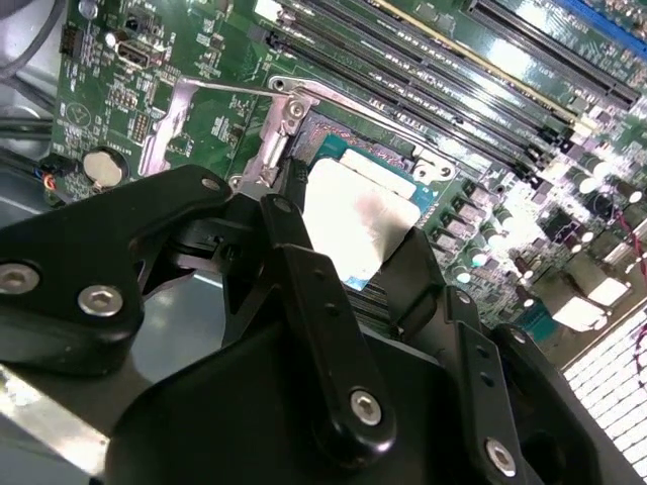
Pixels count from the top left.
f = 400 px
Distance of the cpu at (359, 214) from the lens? about 5.9 inches
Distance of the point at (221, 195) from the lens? about 4.2 inches
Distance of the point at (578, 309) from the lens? about 8.5 inches
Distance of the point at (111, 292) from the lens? about 2.6 inches
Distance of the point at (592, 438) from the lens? about 3.4 inches
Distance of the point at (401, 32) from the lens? about 6.8 inches
